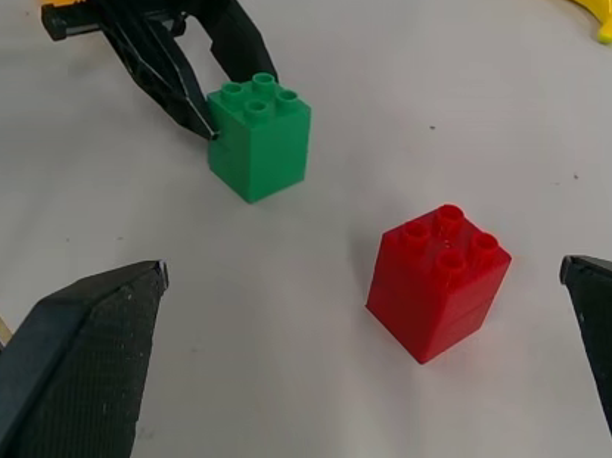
| 3D distance between the red cube at (440, 279) and the spot at pixel (459, 312) | 0.7 inches |
| Euclidean distance the spot at pixel (599, 364) to the spot at pixel (170, 78) | 7.9 inches |
| deeper of the spot at pixel (36, 92) and the red cube at (440, 279) | the spot at pixel (36, 92) |
| the spot at pixel (459, 312) range from camera | 7.3 inches |
